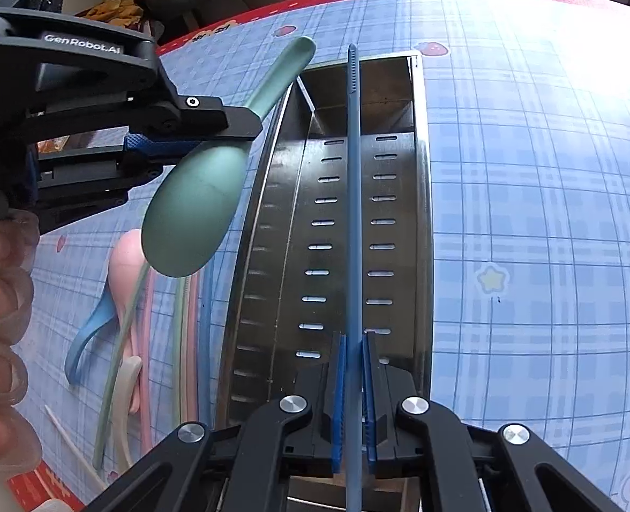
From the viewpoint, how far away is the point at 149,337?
22.3 cm

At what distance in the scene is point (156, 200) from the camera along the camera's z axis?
126 millimetres

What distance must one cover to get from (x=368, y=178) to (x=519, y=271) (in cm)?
10.9

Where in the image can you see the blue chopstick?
(352, 221)

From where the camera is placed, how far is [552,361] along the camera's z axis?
131 millimetres

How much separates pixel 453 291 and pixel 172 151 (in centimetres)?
15.6

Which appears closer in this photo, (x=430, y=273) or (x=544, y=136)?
(x=430, y=273)

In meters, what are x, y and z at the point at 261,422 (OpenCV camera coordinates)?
(-0.014, 0.041, 0.074)

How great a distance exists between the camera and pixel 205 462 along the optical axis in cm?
6.4

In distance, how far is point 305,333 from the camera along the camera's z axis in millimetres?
183

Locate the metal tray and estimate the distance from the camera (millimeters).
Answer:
(421, 232), 139 millimeters

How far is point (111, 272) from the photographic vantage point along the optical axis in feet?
0.75

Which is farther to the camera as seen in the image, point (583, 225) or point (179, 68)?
point (179, 68)

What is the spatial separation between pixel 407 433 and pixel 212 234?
0.343 ft

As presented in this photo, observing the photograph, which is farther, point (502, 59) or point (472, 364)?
point (502, 59)

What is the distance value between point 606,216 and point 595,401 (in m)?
0.11

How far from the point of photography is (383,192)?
7.81 inches

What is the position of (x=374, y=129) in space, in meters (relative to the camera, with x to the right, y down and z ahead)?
(0.040, -0.090, 0.219)

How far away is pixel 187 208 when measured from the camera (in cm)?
12.5
